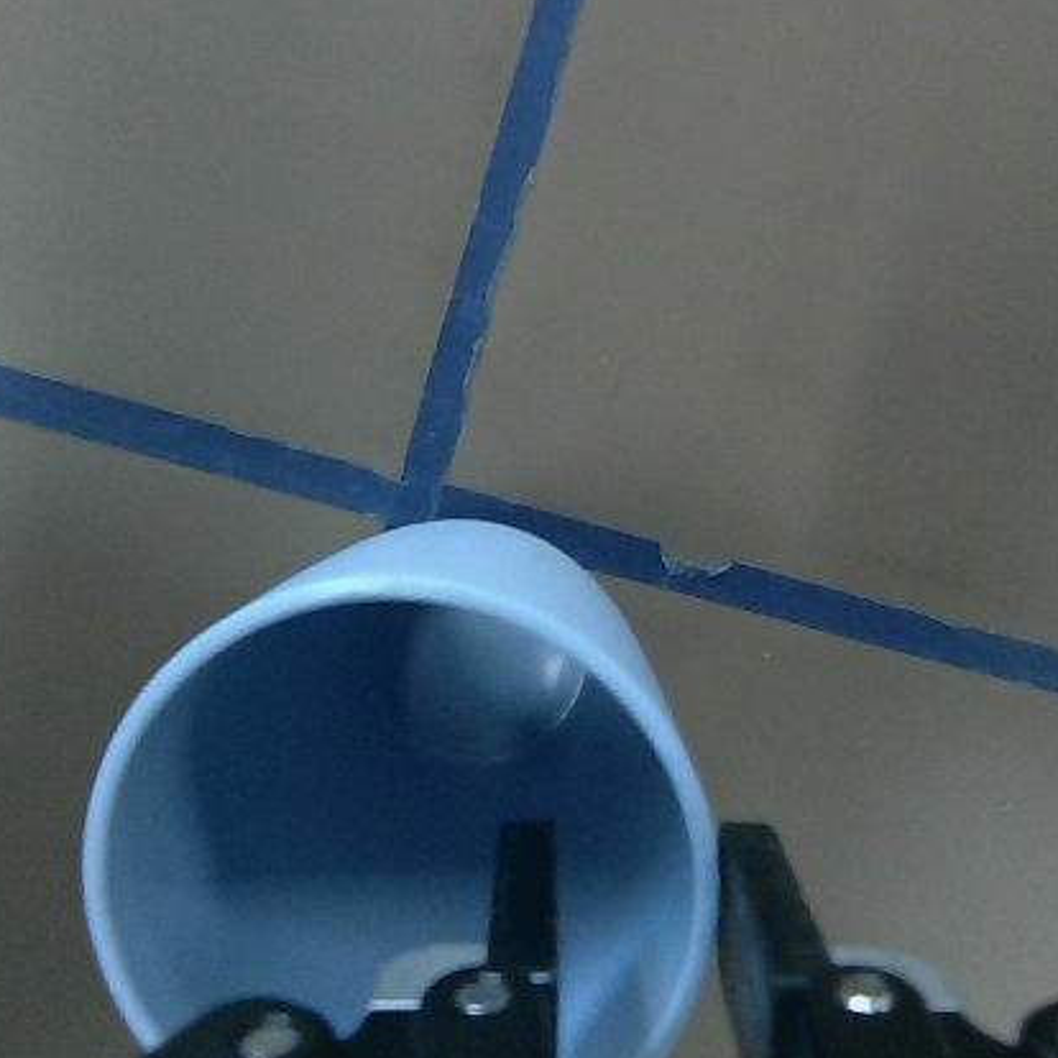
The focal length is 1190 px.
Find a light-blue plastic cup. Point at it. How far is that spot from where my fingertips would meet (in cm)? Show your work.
Where the fingertips would meet: pixel (635, 899), depth ≈ 16.0 cm
Light-blue plastic cup: pixel (284, 877), depth ≈ 17.8 cm
Ahead = object depth - fingertip depth = 17.8 - 16.0 = 1.8 cm
Right of the fingertips ≈ -5.1 cm
Down from the fingertips ≈ 0.3 cm
Distance = √(ahead² + right² + down²) = √(1.8² + (-5.1)² + 0.3²) = 5.4 cm
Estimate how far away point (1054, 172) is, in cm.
26.8
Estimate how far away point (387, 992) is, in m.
0.125
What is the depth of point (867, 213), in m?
0.262
